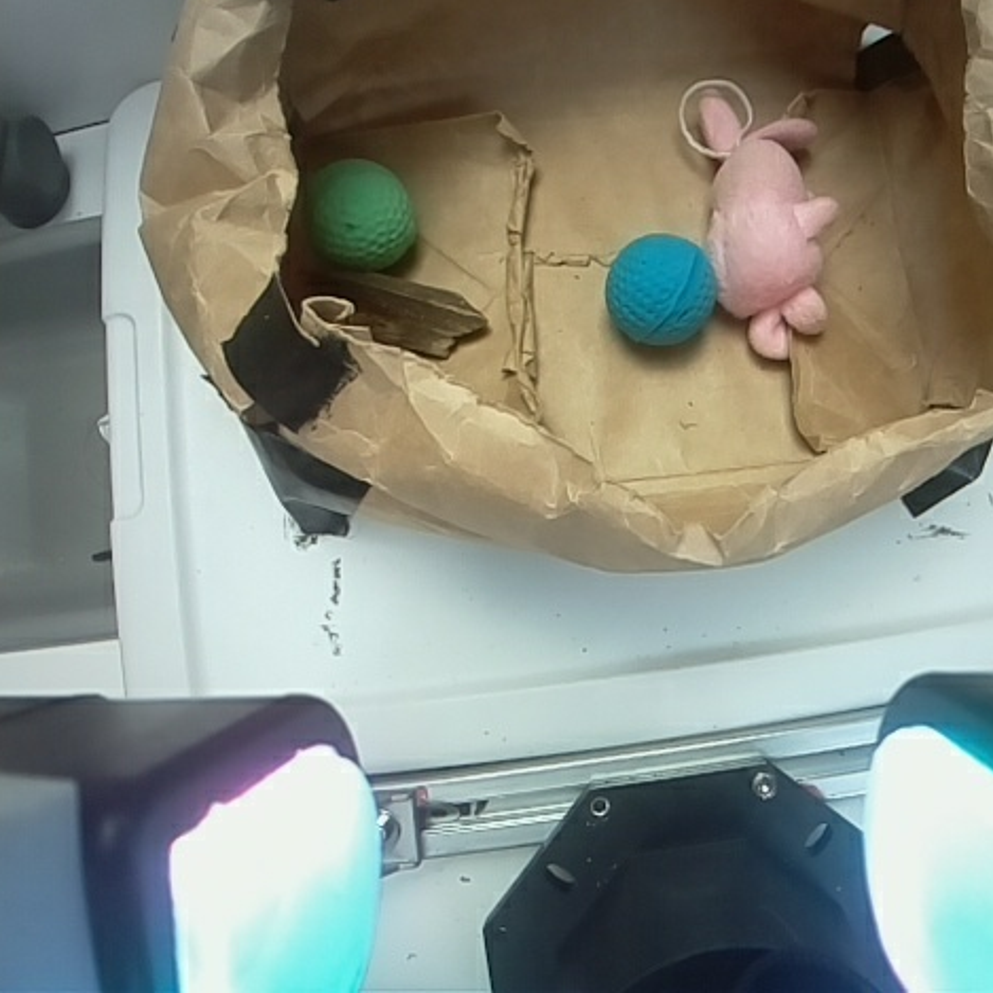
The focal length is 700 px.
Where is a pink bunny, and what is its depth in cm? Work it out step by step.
Pixel: (767, 221)
Endpoints: (710, 227), (835, 202)
Size in the image = sqrt((835 - 710)^2 + (227 - 202)^2) = 127 px
True size: about 4.4 cm
Distance from the camera = focal length * true size / size in the image = 700 * 4.4 / 127 = 24.3 cm
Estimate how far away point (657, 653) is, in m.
0.264
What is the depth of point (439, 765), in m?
0.259
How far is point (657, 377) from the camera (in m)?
0.275
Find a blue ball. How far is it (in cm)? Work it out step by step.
Pixel: (659, 284)
Endpoints: (606, 291), (716, 291)
Size in the image = 716 - 606 = 110 px
True size: about 3.9 cm
Distance from the camera = focal length * true size / size in the image = 700 * 3.9 / 110 = 24.8 cm
